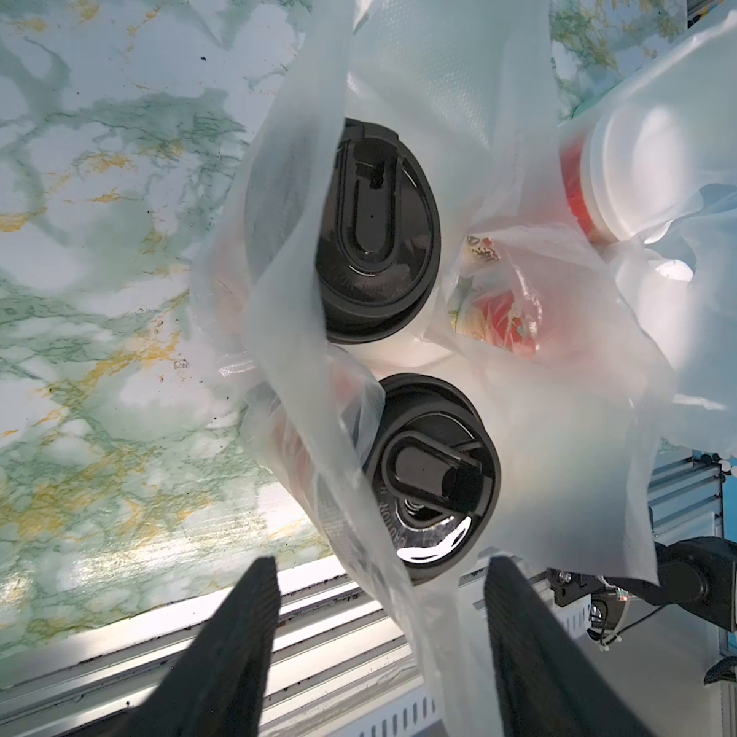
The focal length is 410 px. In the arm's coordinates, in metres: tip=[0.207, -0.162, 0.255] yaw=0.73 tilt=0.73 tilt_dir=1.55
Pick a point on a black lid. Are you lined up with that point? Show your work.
Black lid: at (377, 259)
Going straight down, the gripper lands at: (202, 434)
Error right in the image ≈ 0.040 m
Error up in the image ≈ 0.088 m
Image right, in the arm's axes = (cos(yaw), sin(yaw)) = (cos(0.73), sin(0.73)) = (0.745, 0.667)
Image up, in the arm's axes = (-sin(yaw), cos(yaw)) = (-0.667, 0.745)
Move = error right * image right + error up * image up = 0.040 * (0.745, 0.667) + 0.088 * (-0.667, 0.745) = (-0.029, 0.092) m
New position = tip + move = (0.207, -0.162) + (-0.029, 0.092) = (0.178, -0.070) m
Length of the move = sqrt((-0.029)^2 + 0.092^2) = 0.096 m
Lined up (within 0.02 m)? 0.096 >= 0.02, so no
